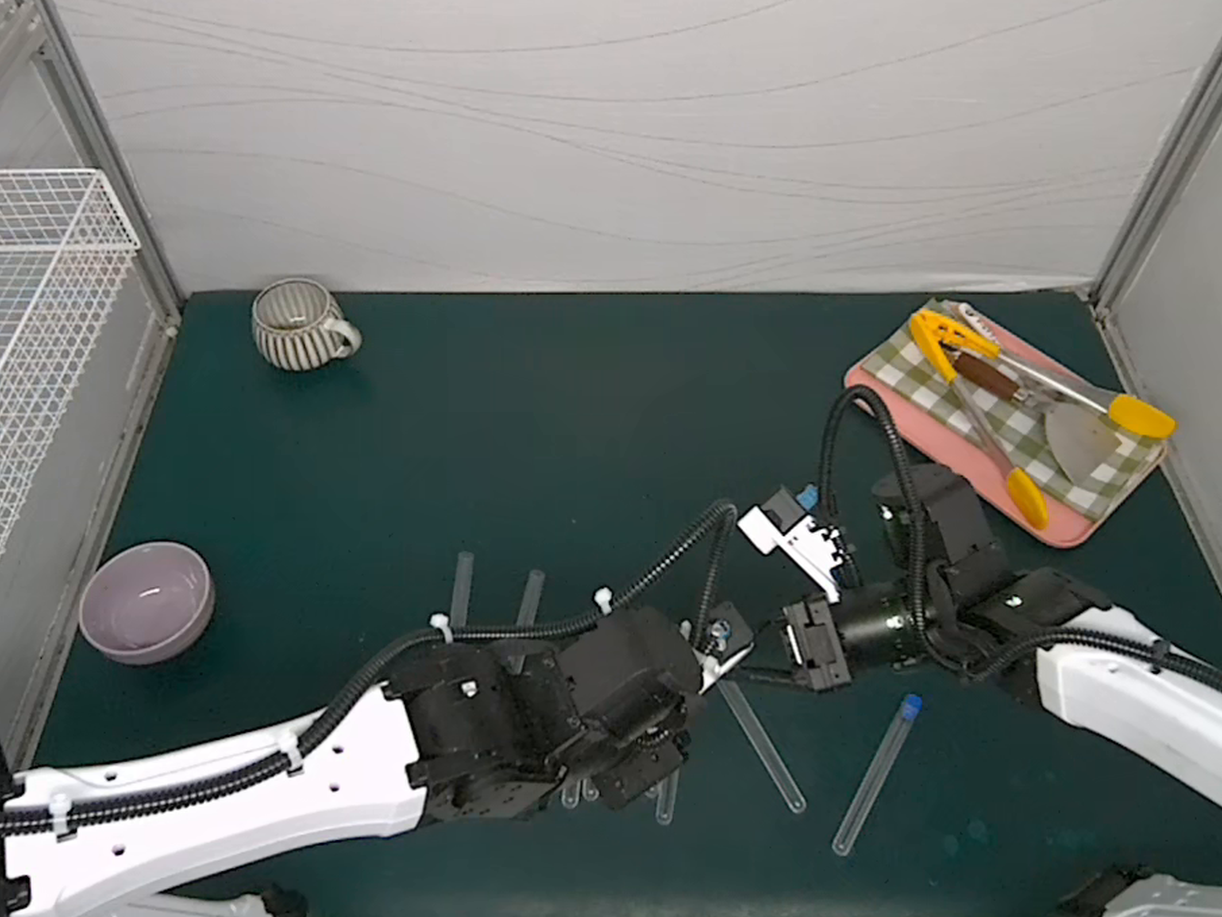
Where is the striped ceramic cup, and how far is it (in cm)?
(296, 319), 119.6 cm
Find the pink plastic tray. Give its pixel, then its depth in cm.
(1037, 351), 117.2 cm
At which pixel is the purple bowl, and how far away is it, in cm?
(151, 603), 93.8 cm
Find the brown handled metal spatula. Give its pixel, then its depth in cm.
(1082, 440), 108.9 cm
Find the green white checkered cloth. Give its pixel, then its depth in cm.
(1056, 438), 107.6 cm
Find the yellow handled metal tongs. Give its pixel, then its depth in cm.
(947, 341), 116.4 cm
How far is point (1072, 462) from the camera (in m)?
1.074
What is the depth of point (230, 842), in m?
0.444
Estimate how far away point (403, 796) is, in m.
0.480
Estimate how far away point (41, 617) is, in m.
0.983
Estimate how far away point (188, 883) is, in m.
0.463
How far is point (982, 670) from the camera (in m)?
0.620
